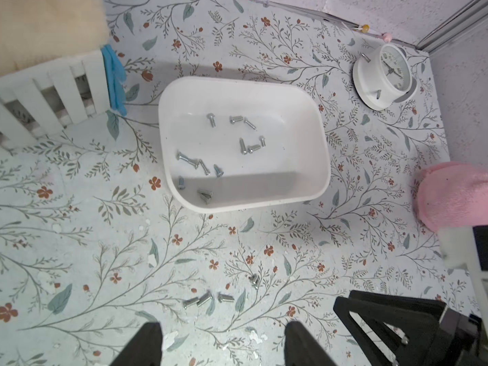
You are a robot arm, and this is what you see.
(1) How far from the tips of my gripper is the screw near [179, 156]? [cm]
Solution: 26.2 cm
(2) Relative to the gripper, how far over to the left or right is the plain white plastic storage box near [284, 173]? [cm]
Solution: 9.5 cm to the right
(3) Is the plain white plastic storage box near [284, 173] still farther away than 50 cm along the line the tool tip is pointing? Return a boolean.
Solution: false
